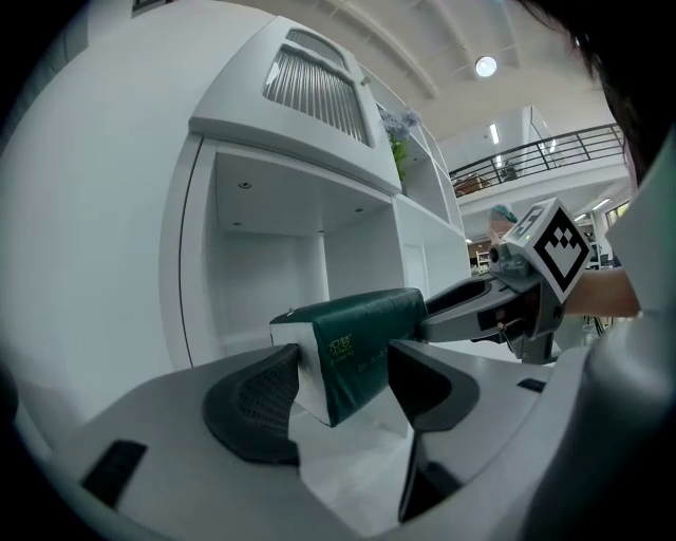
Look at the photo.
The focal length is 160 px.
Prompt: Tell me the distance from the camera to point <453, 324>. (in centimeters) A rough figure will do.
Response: 12 cm.

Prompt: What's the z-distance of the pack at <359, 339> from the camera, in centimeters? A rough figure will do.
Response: 9 cm.

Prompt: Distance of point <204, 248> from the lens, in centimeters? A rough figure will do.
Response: 11 cm.

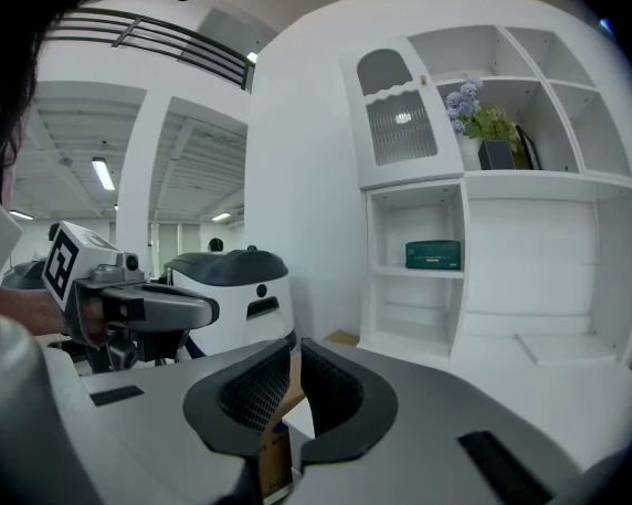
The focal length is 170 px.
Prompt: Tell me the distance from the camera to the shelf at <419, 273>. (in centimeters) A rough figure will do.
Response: 43 cm.

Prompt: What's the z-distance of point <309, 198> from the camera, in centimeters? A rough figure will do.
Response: 96 cm.

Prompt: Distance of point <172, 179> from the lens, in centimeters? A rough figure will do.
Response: 249 cm.

